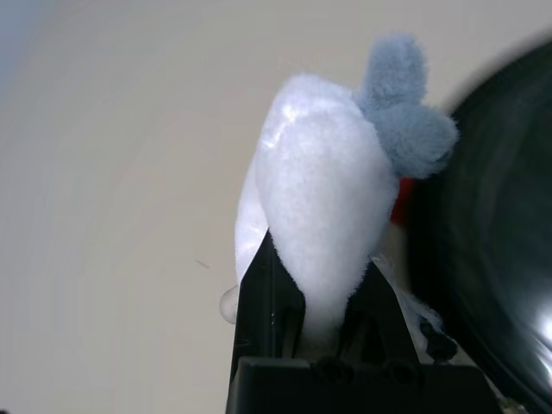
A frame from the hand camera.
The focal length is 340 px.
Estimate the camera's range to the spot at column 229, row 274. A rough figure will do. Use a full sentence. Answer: By my estimate, the spot at column 229, row 274 is 205 millimetres from the camera.
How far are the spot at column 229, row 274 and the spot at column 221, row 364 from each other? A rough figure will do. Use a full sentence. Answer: The distance from the spot at column 229, row 274 to the spot at column 221, row 364 is 50 millimetres.
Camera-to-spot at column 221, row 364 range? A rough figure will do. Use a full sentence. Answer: In camera coordinates, the spot at column 221, row 364 has a depth of 192 millimetres.
